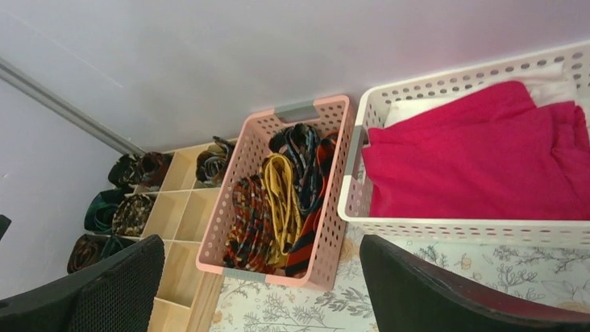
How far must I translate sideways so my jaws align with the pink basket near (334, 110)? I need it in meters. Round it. 0.11 meters right
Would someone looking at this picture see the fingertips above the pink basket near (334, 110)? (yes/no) No
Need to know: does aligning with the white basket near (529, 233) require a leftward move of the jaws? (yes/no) No
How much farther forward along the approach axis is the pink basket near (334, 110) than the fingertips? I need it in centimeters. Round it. 37 centimeters
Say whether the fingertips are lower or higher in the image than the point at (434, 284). Higher
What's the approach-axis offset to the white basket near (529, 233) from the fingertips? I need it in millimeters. 109 millimeters
